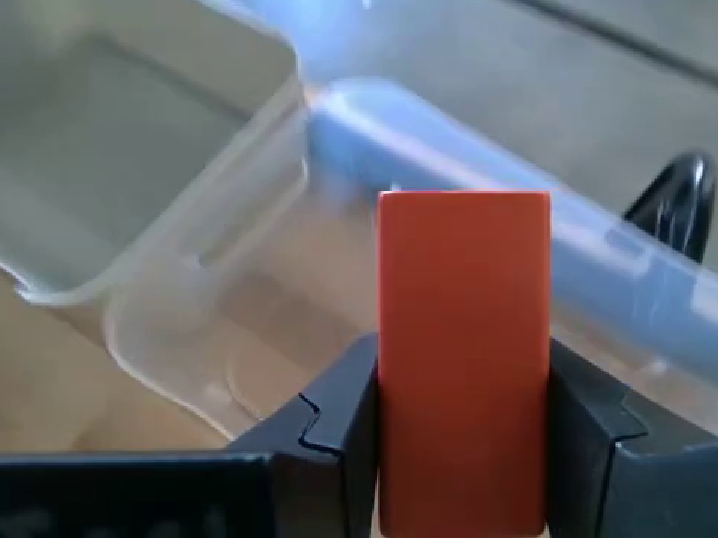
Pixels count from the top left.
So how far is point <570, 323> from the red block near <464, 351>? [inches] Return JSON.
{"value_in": 6.5}
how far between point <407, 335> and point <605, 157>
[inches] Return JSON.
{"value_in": 48.0}
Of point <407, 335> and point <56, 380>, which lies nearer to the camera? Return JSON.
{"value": "point <407, 335>"}
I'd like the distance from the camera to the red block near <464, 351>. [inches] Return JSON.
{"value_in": 3.2}
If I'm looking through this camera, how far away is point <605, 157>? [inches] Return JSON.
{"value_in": 43.9}
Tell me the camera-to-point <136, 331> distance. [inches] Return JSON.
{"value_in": 6.5}
